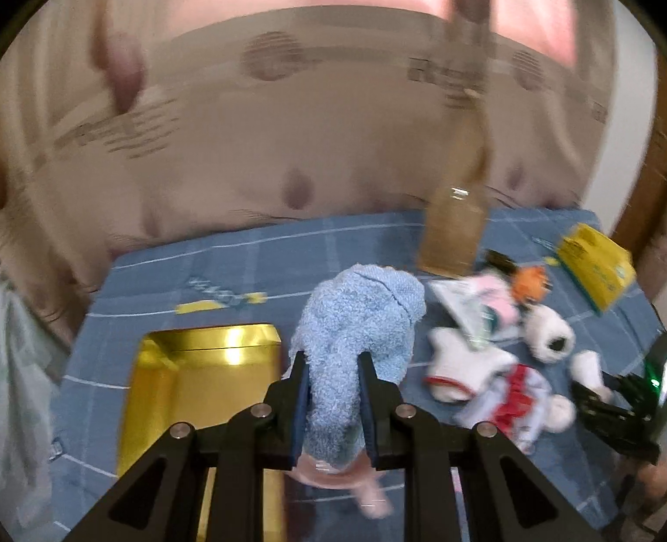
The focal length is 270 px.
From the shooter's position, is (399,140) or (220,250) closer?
(399,140)

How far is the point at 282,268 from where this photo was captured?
1.264 feet

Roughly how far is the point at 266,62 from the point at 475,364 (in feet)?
1.436

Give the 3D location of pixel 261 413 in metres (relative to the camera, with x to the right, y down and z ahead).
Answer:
(-0.022, 0.044, 0.072)

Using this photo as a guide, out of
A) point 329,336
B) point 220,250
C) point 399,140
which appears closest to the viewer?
point 329,336

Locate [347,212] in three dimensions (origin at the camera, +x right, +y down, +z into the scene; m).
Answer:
(0.026, -0.106, 0.476)

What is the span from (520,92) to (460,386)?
478 millimetres

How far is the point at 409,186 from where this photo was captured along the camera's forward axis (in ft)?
1.471

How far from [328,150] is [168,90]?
0.267m

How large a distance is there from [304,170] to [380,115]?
5.88 inches

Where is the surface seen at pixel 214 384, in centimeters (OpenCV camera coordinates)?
(-13.5, 12.6, 26.1)

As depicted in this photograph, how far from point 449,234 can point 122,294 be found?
0.528 metres

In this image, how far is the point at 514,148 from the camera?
39.2 cm

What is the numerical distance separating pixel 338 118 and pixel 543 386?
43.3 centimetres

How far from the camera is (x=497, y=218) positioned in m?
0.459

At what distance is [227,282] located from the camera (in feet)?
1.223

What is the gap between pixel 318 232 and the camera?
44.1 cm

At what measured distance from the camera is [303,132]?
362 mm

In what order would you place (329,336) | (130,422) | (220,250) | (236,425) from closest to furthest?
1. (236,425)
2. (329,336)
3. (130,422)
4. (220,250)

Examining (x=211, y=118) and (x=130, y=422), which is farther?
(x=211, y=118)

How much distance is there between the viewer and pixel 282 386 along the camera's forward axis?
9.1cm

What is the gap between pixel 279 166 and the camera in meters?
0.397

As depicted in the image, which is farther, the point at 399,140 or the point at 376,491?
the point at 399,140
